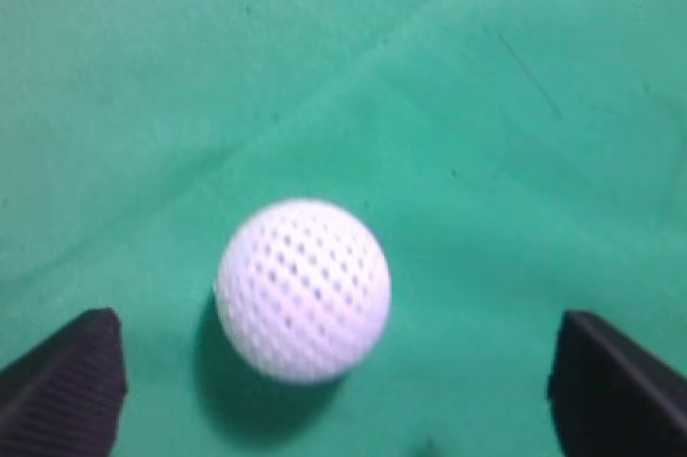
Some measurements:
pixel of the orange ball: not in frame
ball in view: yes
